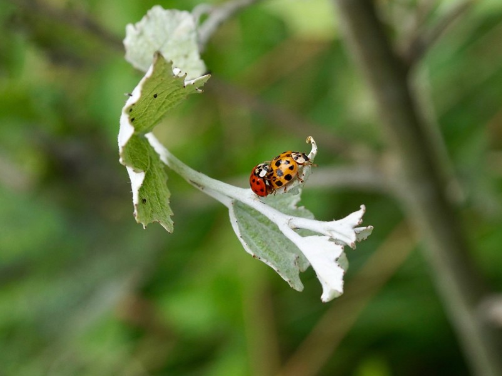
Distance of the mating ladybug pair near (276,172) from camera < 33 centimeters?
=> yes
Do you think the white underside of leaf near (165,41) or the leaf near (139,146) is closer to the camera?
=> The closer one is the leaf.
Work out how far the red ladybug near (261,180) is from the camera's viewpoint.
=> Somewhere near 15.7 centimeters.
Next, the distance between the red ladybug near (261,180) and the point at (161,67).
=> The distance is about 2.7 centimeters.
